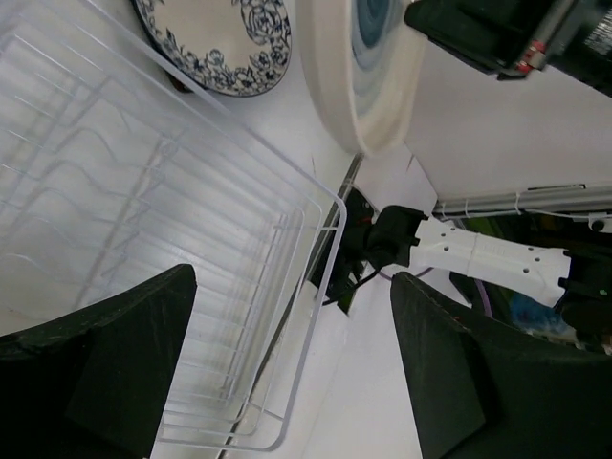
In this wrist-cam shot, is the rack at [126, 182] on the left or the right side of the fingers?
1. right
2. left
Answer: 2
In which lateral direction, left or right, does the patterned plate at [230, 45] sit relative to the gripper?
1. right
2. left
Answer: 2
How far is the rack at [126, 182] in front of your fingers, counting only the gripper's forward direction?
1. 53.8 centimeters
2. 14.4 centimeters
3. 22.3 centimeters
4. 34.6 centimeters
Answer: 3
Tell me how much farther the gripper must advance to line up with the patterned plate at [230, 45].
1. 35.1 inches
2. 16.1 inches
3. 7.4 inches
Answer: 2
